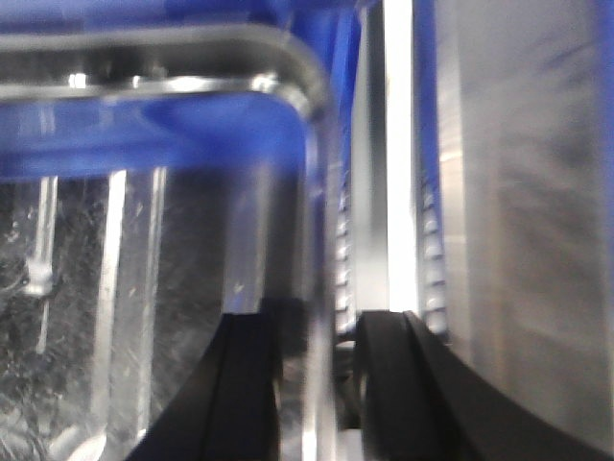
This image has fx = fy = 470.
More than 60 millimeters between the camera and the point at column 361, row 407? Yep.
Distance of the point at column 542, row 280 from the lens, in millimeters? 203 millimeters.
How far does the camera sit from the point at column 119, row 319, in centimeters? 20.4 centimeters.
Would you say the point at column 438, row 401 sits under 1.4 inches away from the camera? Nope.
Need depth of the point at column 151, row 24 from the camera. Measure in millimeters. 182 millimeters.
